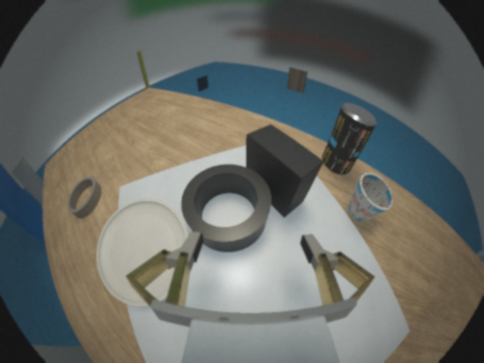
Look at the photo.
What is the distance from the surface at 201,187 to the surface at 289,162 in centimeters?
11.5
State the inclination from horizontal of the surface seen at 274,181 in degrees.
90
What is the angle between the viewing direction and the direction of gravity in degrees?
38
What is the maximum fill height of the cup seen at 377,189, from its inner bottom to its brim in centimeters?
5.1
